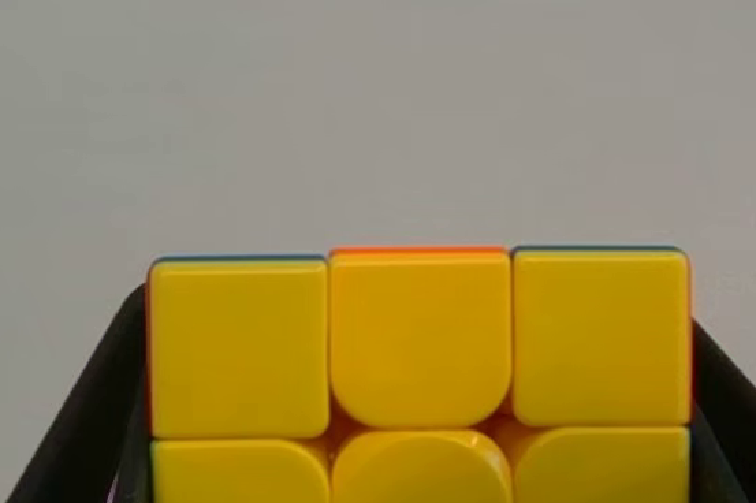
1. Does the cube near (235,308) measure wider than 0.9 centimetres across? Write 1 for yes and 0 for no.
1
